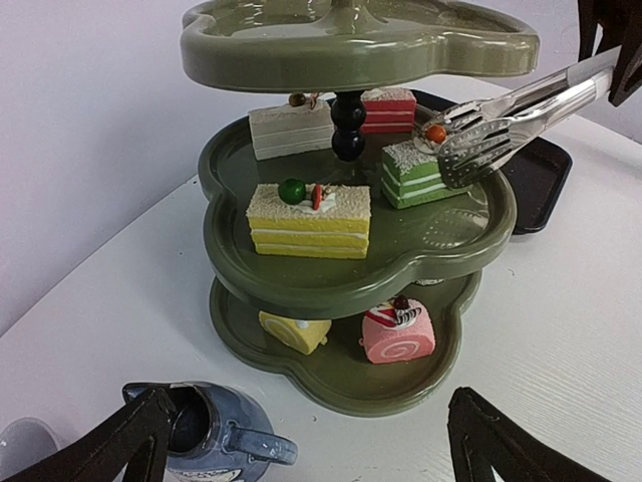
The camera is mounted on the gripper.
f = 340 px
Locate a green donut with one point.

No green donut in view, so I can't say.

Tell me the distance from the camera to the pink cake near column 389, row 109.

The camera sees the pink cake near column 389, row 109 at a depth of 27.5 centimeters.

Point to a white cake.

column 291, row 129

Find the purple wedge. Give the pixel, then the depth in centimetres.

I don't see the purple wedge anywhere in the frame.

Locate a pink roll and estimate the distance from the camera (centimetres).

column 398, row 332, 25.0 centimeters

